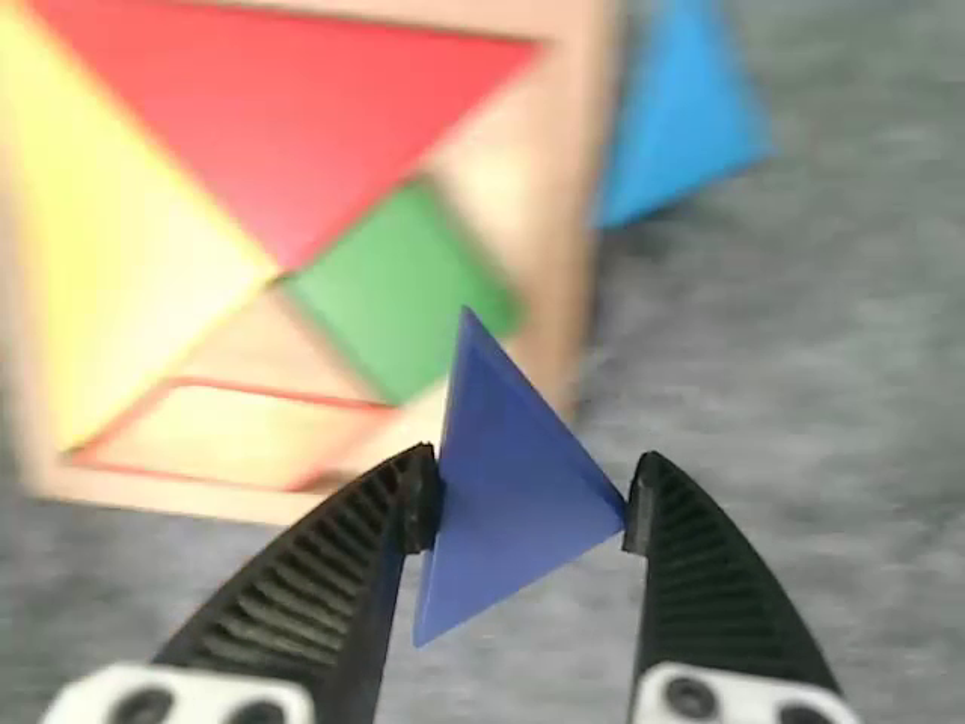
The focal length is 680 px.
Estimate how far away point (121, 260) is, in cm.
14.2
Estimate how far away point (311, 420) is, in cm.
15.4
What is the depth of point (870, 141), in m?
0.136
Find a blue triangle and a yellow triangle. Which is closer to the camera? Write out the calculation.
Blue triangle: at (531, 501), depth: about 11.5 cm
Yellow triangle: at (136, 263), depth: about 14.2 cm
Depths: 11.5 < 14.2
Closer to the camera: blue triangle
